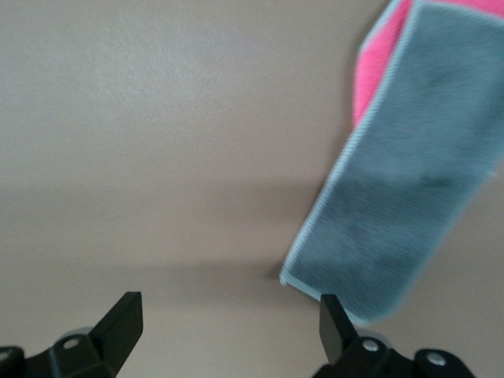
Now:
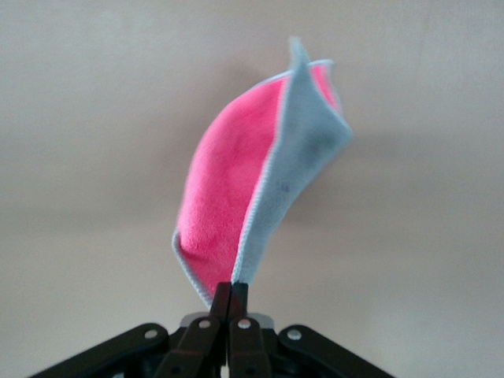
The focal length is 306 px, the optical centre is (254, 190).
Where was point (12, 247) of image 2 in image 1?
out of view
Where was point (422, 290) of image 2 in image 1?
out of view
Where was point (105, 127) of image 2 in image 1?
[72, 124]
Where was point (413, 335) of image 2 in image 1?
out of view
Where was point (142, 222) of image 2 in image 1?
[123, 270]
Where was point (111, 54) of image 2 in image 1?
[82, 16]
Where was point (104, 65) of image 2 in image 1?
[72, 33]
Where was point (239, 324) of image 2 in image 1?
on the gripper
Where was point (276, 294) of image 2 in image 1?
out of view
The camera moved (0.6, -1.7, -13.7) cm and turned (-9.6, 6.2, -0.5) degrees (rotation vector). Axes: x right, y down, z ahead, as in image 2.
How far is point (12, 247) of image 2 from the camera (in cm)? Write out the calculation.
Same point in image 1: out of view, so can't triangulate
Depth by eye ≈ 38.0 cm
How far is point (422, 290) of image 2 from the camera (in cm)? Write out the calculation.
Same point in image 1: out of view, so can't triangulate
Depth by eye ≈ 44.3 cm
